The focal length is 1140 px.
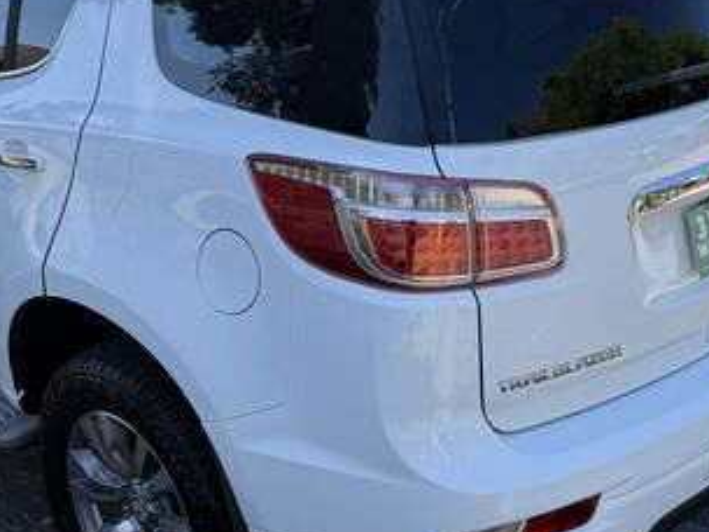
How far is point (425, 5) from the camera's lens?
2.21 metres

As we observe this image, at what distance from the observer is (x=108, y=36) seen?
2.70 m

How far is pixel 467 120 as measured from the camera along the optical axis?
2208 millimetres

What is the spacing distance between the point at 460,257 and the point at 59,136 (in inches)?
44.5

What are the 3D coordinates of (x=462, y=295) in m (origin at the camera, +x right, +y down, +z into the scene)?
(0.20, 0.05, 2.19)

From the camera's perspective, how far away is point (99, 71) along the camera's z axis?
8.87 feet

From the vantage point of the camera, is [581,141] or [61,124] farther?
[61,124]

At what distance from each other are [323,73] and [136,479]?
1194mm

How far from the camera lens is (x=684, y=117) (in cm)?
250

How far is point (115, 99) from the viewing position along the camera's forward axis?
104 inches

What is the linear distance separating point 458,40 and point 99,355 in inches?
46.5

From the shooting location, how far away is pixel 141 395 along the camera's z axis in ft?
8.65

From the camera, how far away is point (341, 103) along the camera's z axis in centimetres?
225

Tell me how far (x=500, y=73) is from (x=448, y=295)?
0.45 meters

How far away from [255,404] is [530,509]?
585 millimetres

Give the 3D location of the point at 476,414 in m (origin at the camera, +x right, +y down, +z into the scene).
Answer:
(0.23, 0.28, 2.25)

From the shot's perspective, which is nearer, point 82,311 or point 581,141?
point 581,141

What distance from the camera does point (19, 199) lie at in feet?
9.53

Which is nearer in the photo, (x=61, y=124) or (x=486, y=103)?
(x=486, y=103)

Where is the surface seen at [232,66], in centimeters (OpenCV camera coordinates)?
(-27, -43, 246)

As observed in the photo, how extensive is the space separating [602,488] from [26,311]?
155 centimetres
